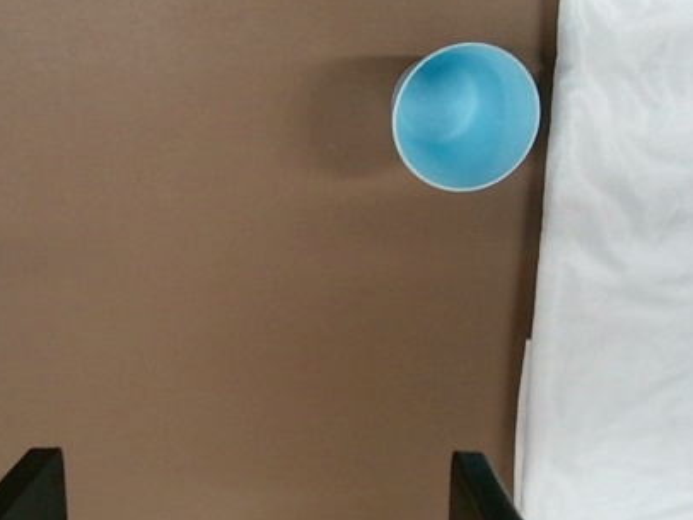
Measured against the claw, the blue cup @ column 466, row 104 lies right.
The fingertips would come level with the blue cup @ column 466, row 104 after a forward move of 26.7 centimetres.
